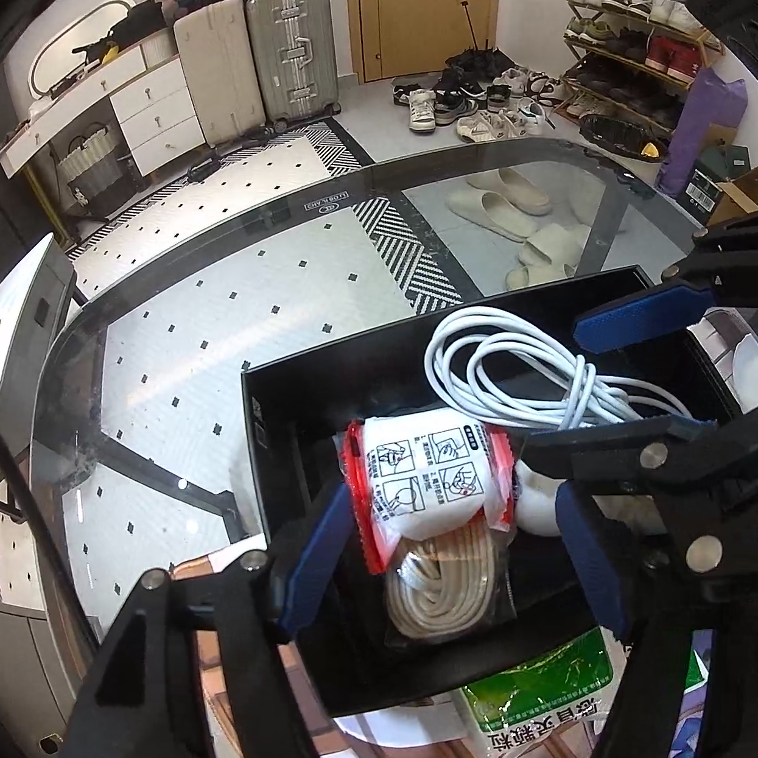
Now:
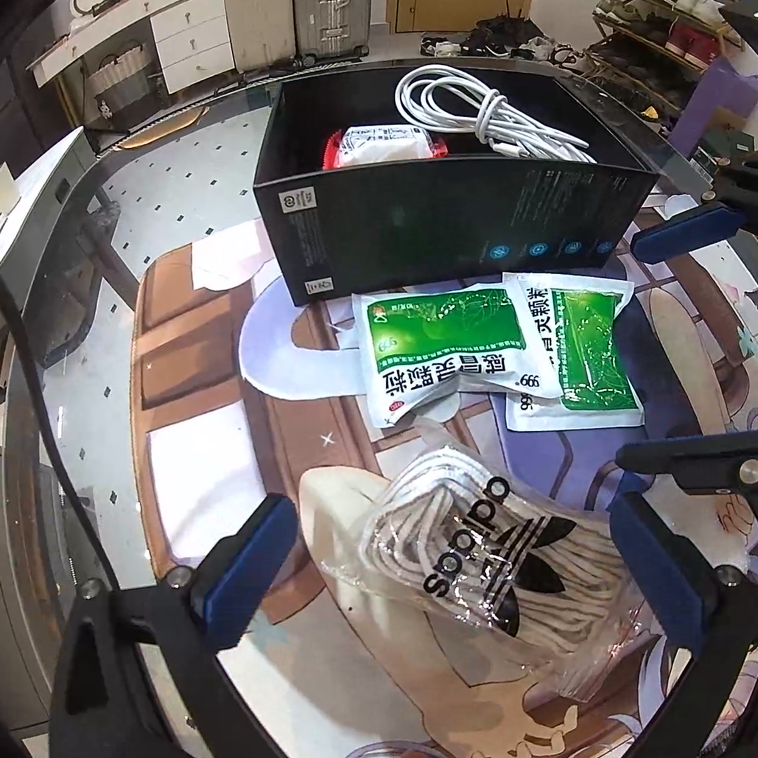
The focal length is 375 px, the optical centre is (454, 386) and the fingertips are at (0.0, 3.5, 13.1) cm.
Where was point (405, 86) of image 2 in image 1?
[438, 351]
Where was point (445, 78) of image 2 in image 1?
[499, 335]
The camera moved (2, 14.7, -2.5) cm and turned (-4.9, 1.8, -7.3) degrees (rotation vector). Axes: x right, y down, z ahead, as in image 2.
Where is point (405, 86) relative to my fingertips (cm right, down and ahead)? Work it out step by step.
In image 1: (438, 351)
Lens distortion: too large to triangulate
Depth by eye ~ 16.3 cm
Right of the camera ~ -2.9 cm
Down from the camera ~ -17.3 cm
Offset = (right, down, depth) - fingertips = (-2.9, -17.3, 16.3) - (0.0, 3.5, 13.1) = (-2.9, -20.8, 3.2) cm
If I closed now, would that point be between the fingertips? no
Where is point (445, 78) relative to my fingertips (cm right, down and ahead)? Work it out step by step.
In image 1: (499, 335)
Lens distortion: too large to triangulate
Depth by eye ~ 15.8 cm
Right of the camera ~ -0.5 cm
Down from the camera ~ -17.4 cm
Offset = (right, down, depth) - fingertips = (-0.5, -17.4, 15.8) - (0.0, 3.5, 13.1) = (-0.5, -20.9, 2.7) cm
If I closed now, would that point be between the fingertips? no
